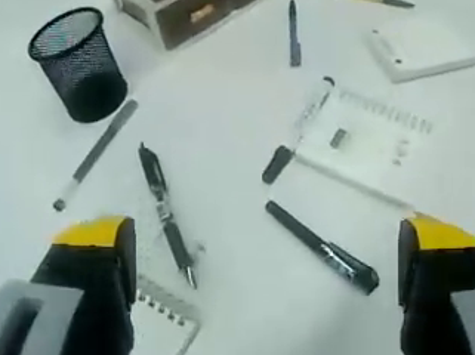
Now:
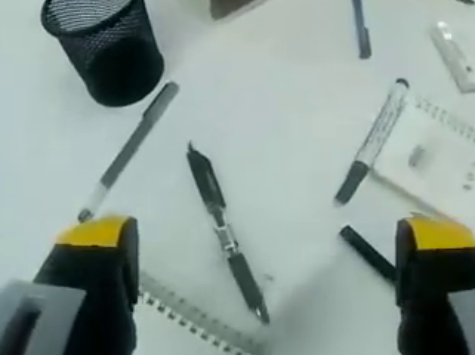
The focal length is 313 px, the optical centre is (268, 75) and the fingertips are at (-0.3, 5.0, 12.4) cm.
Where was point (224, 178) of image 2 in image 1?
[168, 167]
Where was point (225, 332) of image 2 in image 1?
[159, 293]
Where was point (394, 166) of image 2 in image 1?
[318, 149]
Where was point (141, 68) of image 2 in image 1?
[109, 91]
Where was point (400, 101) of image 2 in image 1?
[324, 96]
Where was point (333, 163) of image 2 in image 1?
[262, 150]
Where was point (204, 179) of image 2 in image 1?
[151, 169]
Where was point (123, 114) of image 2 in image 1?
[95, 127]
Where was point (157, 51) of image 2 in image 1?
[120, 76]
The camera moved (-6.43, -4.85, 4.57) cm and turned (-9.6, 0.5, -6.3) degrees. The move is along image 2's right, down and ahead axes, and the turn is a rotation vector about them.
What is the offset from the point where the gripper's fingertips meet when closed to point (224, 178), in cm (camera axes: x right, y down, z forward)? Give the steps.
In image 1: (168, 167)
Lens distortion: small
With the camera's turn undone = (168, 167) rotated by (9.6, -0.5, 6.3) degrees = (162, 101)
Parallax in y = 101 - 178 = -77 px
Pixels from centre = 101 - 75 = 26 px
Depth = (focal length * move down - pixels from centre * move ahead) / parallax = (313 * (-4.85) - 26 * 4.57) / (-77) = (-1518.05 - 118.82) / (-77) = -1636.87 / (-77) = 21.3 cm
Right of the camera ~ -3.1 cm
Down from the camera ~ 7.4 cm
Offset = (right, down, depth) - fingertips = (-3.1, 7.4, 21.3) - (-0.3, 5.0, 12.4) = (-2.8, 2.4, 8.9) cm
Would the fingertips close on that exact spot? no
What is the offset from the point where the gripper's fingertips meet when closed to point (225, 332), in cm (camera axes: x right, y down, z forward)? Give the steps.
In image 1: (159, 293)
Lens distortion: too large to triangulate
Depth by eye ~ 15.3 cm
Right of the camera ~ -2.8 cm
Down from the camera ~ 16.9 cm
Offset = (right, down, depth) - fingertips = (-2.8, 16.9, 15.3) - (-0.3, 5.0, 12.4) = (-2.5, 11.9, 2.9) cm
Would the fingertips close on that exact spot? no
